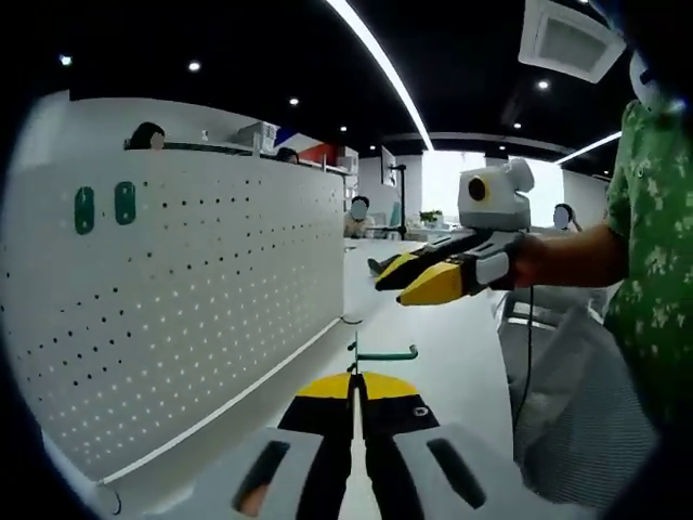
Which object, the smooth white table seen at column 467, row 358 or the white pegboard seen at column 206, row 314, has more distance to the camera?
The smooth white table.
distance from the smooth white table seen at column 467, row 358 to the white pegboard seen at column 206, row 314?
Roughly 47.7 cm.
Estimate how far from the lens the surface at column 371, row 415 is.
Roughly 6.6 cm.
Find how much deeper the surface at column 408, row 209 is than the surface at column 350, row 184 in this image.
Roughly 77.3 cm.
How far does the surface at column 371, row 415 sit from the surface at column 408, row 209?
Roughly 584.2 cm.
How far away does the surface at column 489, row 171 sit from the point where this was shot?
Roughly 17.7 cm.
